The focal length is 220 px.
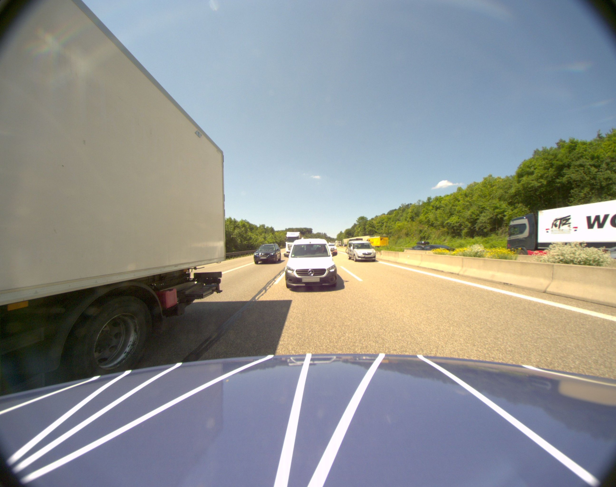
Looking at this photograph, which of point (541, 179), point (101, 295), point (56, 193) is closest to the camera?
point (56, 193)

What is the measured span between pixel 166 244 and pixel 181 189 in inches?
41.1

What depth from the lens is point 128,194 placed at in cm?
261

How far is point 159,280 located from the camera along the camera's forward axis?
10.4 ft

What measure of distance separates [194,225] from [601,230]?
21.9 metres

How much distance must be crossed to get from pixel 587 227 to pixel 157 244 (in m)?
22.7

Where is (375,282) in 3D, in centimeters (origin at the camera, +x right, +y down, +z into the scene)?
(282, 153, 917)

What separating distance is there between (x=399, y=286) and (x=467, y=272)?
137 inches

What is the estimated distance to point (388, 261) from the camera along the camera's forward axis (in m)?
18.2

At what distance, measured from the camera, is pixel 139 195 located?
9.15 feet

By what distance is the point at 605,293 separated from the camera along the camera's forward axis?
489 centimetres

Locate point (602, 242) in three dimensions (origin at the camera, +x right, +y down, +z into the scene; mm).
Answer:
(17707, -202, 13065)

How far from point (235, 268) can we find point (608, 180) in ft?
151

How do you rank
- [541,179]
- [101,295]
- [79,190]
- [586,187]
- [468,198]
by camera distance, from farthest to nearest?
[468,198]
[541,179]
[586,187]
[101,295]
[79,190]

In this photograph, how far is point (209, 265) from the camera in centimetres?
466

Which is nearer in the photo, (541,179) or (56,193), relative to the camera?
(56,193)

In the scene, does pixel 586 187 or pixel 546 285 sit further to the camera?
pixel 586 187

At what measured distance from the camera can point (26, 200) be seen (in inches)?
66.2

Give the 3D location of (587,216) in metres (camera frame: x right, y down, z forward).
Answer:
(17.74, -1.86, 13.78)

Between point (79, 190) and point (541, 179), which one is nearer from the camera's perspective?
point (79, 190)

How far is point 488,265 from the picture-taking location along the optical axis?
322 inches

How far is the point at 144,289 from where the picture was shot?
2.73m

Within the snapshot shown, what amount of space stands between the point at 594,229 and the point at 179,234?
22181 mm
